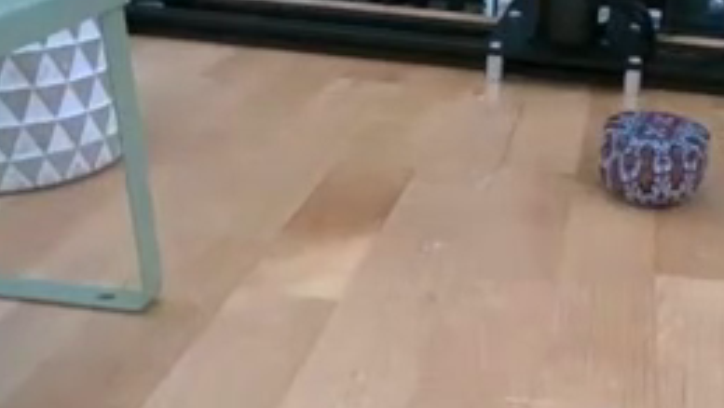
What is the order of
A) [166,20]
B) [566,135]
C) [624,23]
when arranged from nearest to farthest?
[566,135]
[624,23]
[166,20]

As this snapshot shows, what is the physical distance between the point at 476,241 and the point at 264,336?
13.0 cm

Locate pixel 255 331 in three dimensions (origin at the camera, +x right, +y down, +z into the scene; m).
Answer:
(-0.043, 0.055, 0.401)

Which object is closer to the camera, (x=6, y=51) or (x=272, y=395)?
(x=6, y=51)

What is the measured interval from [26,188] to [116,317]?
0.15 meters

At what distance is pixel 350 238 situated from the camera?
477 mm

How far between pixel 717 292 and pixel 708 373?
2.86 inches

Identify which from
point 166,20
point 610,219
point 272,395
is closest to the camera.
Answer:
point 272,395

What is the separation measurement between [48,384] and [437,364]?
14.8cm

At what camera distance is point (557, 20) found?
2.302 feet

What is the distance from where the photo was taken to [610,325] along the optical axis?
1.298ft

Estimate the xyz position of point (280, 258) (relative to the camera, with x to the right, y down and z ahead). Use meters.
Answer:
(-0.037, 0.027, 0.459)

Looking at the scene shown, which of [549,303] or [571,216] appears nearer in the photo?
[549,303]

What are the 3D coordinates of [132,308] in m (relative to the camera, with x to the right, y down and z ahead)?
(-0.096, 0.047, 0.419)

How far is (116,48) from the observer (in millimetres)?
376

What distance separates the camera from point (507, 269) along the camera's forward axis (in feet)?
1.46

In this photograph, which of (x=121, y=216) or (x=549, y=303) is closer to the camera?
(x=549, y=303)

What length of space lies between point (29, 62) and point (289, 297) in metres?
0.19

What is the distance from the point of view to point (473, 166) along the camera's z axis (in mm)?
566

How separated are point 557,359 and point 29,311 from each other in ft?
0.74

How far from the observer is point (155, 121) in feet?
2.09

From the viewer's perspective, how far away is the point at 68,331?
40.6 centimetres

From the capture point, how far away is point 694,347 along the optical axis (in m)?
0.38
